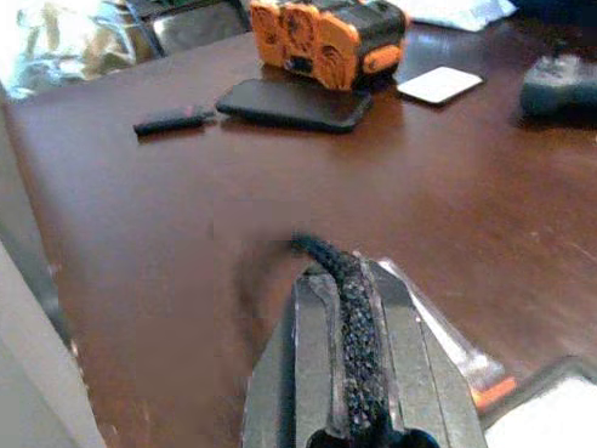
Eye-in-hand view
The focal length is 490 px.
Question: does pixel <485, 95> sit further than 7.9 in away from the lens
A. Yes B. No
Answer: A

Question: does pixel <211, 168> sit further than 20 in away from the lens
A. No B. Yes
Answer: A

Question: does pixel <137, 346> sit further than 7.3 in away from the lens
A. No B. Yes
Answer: B

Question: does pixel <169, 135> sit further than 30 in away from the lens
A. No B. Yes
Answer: A

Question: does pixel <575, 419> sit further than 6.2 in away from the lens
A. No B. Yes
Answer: B

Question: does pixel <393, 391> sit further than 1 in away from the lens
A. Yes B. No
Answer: A

